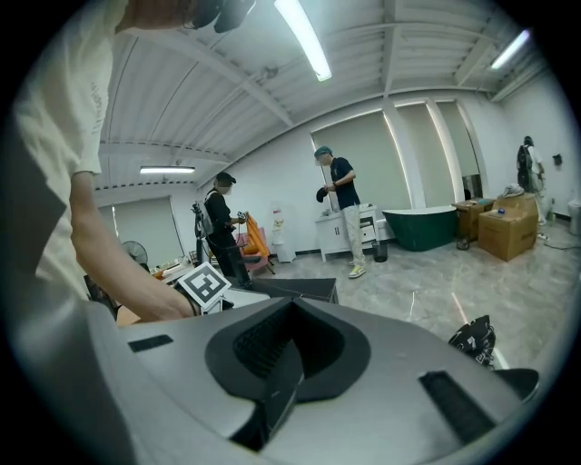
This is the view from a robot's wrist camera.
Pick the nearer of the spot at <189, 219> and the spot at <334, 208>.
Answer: the spot at <334, 208>
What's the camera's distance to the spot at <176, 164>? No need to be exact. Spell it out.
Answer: nine feet
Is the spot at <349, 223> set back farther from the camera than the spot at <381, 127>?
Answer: no
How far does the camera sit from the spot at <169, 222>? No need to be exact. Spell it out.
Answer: twelve feet
